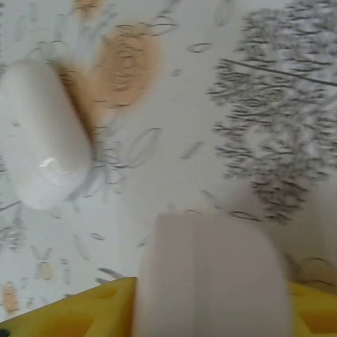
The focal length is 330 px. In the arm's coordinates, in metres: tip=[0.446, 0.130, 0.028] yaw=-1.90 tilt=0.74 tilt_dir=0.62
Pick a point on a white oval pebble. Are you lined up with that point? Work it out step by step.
White oval pebble: pixel (41, 134)
Where the gripper would land if lowered straight down: (220, 279)
Offset right in the picture ≈ -0.063 m
Offset up in the picture ≈ 0.048 m
Picture right, in the arm's axes = (cos(yaw), sin(yaw)) = (cos(-1.90), sin(-1.90)) = (-0.323, -0.946)
Picture up, in the arm's axes = (-sin(yaw), cos(yaw)) = (0.946, -0.323)
Move = offset right · picture right + offset up · picture up = -0.063 · (-0.323, -0.946) + 0.048 · (0.946, -0.323) = (0.066, 0.044) m
Target = tip + move = (0.446, 0.130) + (0.066, 0.044) = (0.512, 0.174) m
Length of the move = √(0.066² + 0.044²) = 0.079 m
Lined up (within 0.02 m)? 0.079 ≥ 0.02, so no
